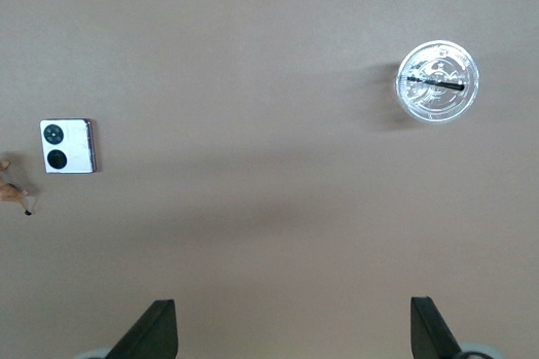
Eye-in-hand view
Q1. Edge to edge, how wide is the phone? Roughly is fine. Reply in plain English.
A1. Side to side, the width of the phone is about 8cm.

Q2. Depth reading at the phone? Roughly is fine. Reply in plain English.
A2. The distance between the lens and the phone is 62cm.

